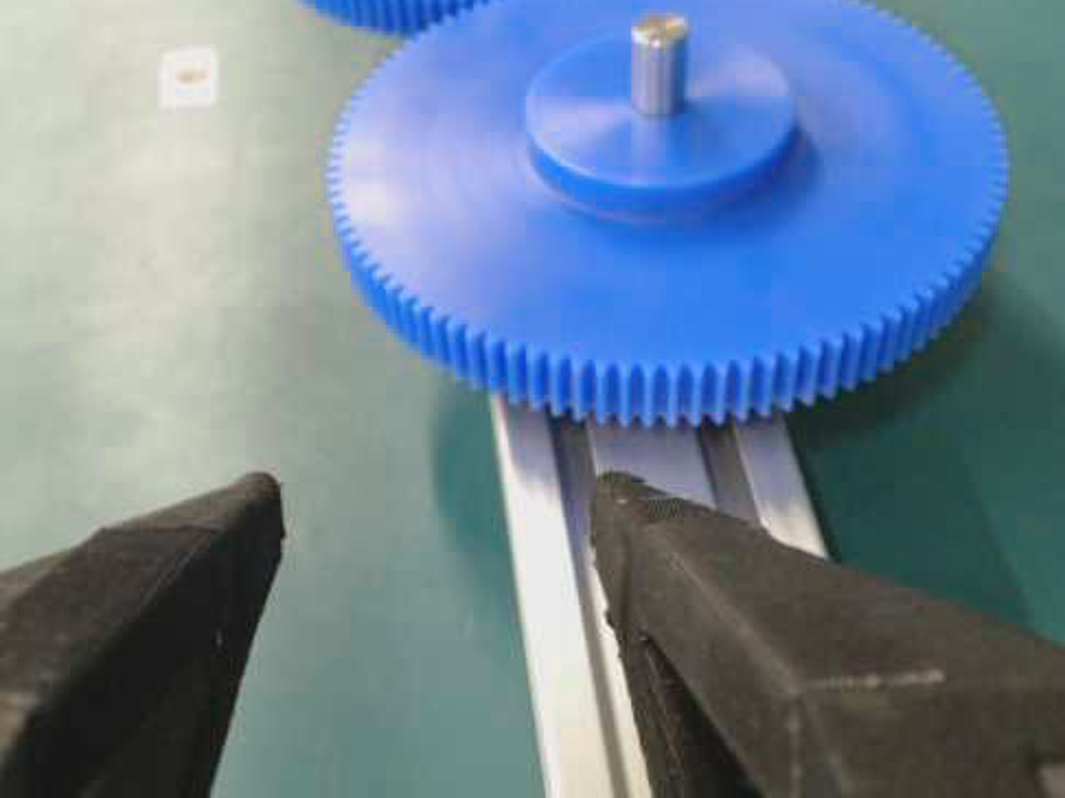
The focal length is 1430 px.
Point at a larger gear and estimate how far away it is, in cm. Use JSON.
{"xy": [741, 255], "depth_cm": 29.8}
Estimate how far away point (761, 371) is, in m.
0.279
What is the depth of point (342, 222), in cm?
31.6
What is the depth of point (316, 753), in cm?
28.7
